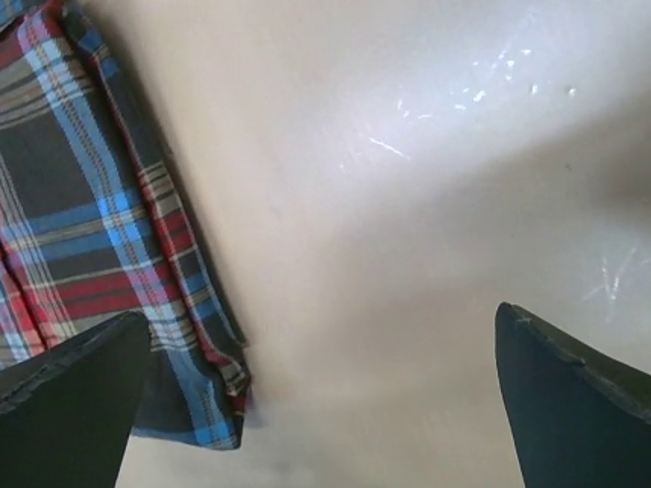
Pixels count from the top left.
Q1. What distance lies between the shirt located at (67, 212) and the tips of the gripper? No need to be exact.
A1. Approximately 0.18 m.

